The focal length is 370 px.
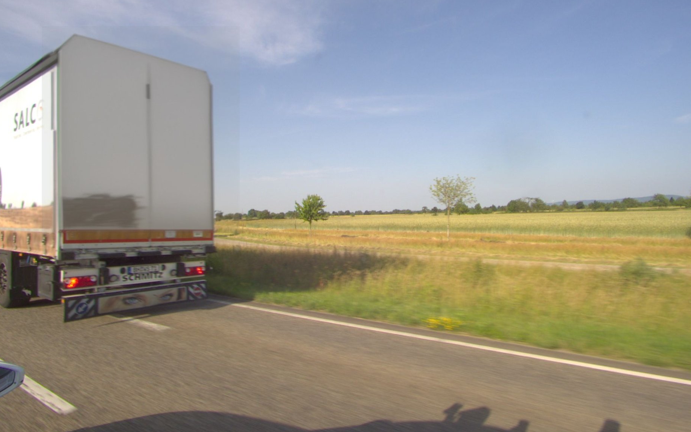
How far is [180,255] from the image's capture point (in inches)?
271

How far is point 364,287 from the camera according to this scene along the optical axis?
873 centimetres

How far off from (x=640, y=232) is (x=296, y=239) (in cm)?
3001

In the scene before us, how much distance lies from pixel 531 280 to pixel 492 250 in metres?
14.3

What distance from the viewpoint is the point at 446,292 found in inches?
316

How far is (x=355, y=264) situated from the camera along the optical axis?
11.5m

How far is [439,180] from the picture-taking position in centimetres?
2382

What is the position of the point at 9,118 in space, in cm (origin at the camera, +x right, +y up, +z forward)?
(-592, 166, 666)

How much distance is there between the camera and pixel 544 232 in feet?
122

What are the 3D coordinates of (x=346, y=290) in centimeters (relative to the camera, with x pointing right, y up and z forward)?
(2, -170, 881)

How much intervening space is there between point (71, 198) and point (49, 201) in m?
0.46

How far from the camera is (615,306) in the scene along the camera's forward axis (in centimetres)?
721

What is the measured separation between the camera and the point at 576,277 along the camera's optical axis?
929 cm

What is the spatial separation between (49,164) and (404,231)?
42.6 meters

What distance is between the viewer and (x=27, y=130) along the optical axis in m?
6.19

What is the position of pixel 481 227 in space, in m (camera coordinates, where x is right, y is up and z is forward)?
(15.88, -1.25, 42.71)

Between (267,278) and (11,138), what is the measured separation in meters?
6.31

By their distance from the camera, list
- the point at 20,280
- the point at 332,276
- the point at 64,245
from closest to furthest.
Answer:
the point at 64,245
the point at 20,280
the point at 332,276

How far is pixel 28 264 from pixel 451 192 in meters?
22.1

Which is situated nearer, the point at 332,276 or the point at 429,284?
the point at 429,284

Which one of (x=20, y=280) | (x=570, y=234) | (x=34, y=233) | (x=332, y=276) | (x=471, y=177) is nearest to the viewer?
(x=34, y=233)

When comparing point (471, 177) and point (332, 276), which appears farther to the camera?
point (471, 177)

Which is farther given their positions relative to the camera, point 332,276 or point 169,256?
point 332,276
